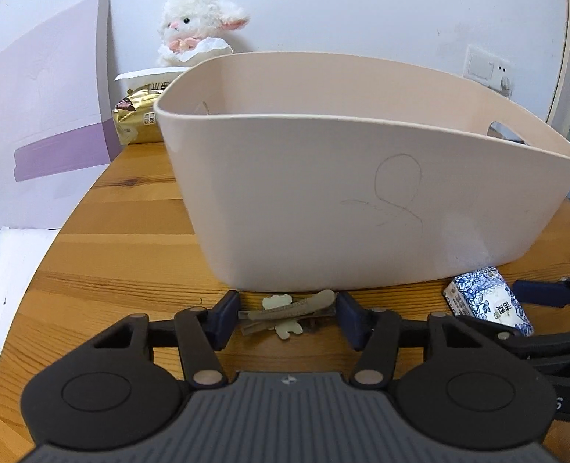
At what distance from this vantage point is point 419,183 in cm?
9.6

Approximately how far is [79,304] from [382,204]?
205mm

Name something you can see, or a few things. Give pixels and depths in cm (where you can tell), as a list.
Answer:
- beige plastic basket (325,198): 10.2 cm
- white plush lamb (197,29): 32.4 cm
- gold snack bag (136,117): 31.1 cm
- pale green hair clip (289,313): 14.6 cm
- purple-and-white board (50,102)

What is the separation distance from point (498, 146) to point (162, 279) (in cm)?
20.5

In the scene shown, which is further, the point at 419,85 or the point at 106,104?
the point at 106,104

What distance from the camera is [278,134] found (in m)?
0.082

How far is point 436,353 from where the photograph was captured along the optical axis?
64mm

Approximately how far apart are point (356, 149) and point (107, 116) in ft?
1.823

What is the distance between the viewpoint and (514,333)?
0.065 metres

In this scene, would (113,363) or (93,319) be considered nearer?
(113,363)

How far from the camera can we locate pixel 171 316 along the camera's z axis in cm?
15.5

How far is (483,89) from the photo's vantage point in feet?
0.692

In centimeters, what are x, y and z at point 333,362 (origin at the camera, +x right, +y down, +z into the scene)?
(2.6, 7.1, 13.6)

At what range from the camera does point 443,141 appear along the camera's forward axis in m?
0.081

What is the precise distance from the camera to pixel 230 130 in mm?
81

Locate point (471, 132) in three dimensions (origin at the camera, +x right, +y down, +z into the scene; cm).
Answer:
(21.2, -11.3, 24.5)

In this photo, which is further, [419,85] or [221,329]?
[419,85]

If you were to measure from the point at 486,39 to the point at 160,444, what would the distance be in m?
0.763
